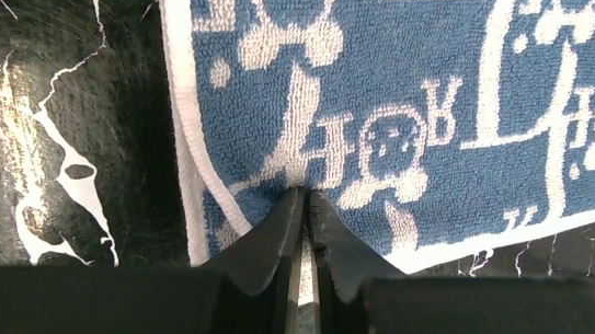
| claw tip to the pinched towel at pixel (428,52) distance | 6.6 centimetres |
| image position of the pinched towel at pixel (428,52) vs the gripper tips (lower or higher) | higher |
